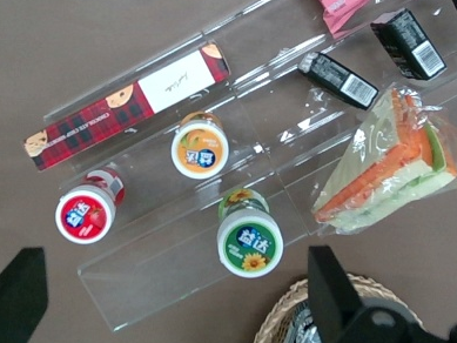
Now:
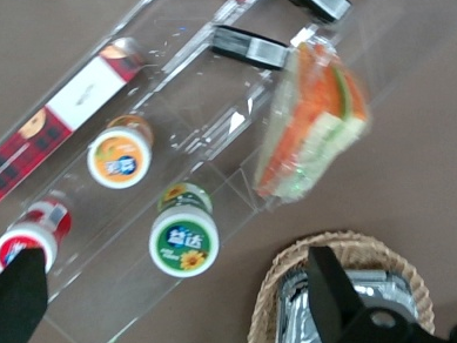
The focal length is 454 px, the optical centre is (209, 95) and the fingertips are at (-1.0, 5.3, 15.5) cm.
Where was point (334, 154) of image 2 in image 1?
[409, 200]
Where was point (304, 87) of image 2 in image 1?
[401, 131]
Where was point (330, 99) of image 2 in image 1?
[424, 148]
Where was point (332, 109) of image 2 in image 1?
[426, 158]
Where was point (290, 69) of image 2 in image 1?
[382, 112]
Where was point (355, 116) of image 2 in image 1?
[446, 170]
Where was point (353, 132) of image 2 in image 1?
[440, 184]
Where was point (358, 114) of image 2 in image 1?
[450, 169]
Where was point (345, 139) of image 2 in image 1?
[430, 189]
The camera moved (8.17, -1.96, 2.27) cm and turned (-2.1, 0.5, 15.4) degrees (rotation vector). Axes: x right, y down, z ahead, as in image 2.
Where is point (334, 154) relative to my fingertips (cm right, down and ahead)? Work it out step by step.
In image 1: (409, 200)
Lens distortion: small
With the camera's turn undone = (409, 200) rotated by (2.1, -0.5, -15.4) degrees = (422, 127)
Parallax in x = 422 - 334 = 88 px
Pixels from centre = 422 - 209 = 213 px
Depth = (focal length × move right - pixels from centre × move ahead) / parallax = (454 × 8.17 - 213 × 2.27) / 88 = (3709.18 - 483.51) / 88 = 3225.67 / 88 = 36.7 cm
Right of the camera = (x - centre x) × depth / focal length = (334 - 209) × 36.7 / 454 = 10.1 cm
Down from the camera = (y - centre y) × depth / focal length = (154 - 95) × 36.7 / 454 = 4.8 cm
From the fingertips = (right, down, depth) - fingertips = (10.1, 4.8, 36.7) - (-1.0, 5.3, 15.5) = (11.1, -0.5, 21.2) cm
Between the fingers? no
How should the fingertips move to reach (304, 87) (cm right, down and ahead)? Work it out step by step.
In image 1: (401, 131)
Lens distortion: small
With the camera's turn undone = (401, 131) rotated by (2.1, -0.5, -15.4) degrees = (397, 63)
Parallax in x = 397 - 304 = 93 px
Pixels from centre = 397 - 209 = 188 px
Depth = (focal length × move right - pixels from centre × move ahead) / parallax = (454 × 8.17 - 188 × 2.27) / 93 = (3709.18 - 426.76) / 93 = 3282.42 / 93 = 35.3 cm
Right of the camera = (x - centre x) × depth / focal length = (304 - 209) × 35.3 / 454 = 7.4 cm
Down from the camera = (y - centre y) × depth / focal length = (87 - 95) × 35.3 / 454 = -0.6 cm
From the fingertips = (right, down, depth) - fingertips = (7.4, -0.6, 35.3) - (-1.0, 5.3, 15.5) = (8.4, -5.9, 19.8) cm
Between the fingers? no
